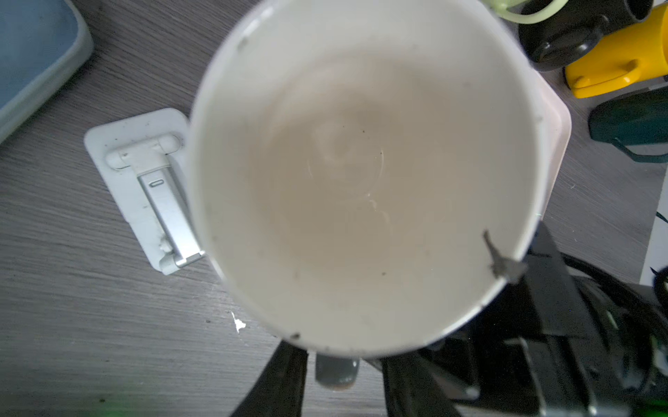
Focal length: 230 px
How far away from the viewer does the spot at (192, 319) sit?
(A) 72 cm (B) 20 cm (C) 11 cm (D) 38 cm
B
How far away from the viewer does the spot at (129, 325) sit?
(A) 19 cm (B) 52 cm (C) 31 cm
A
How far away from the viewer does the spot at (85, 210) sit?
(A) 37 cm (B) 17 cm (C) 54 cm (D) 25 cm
B
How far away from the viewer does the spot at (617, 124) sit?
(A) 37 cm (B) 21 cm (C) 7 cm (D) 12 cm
A
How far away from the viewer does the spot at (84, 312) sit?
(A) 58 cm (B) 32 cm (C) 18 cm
C
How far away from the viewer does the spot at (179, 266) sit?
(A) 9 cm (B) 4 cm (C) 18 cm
C
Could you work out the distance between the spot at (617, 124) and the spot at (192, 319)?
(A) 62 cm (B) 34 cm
A
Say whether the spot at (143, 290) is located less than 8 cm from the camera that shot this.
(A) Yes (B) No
B
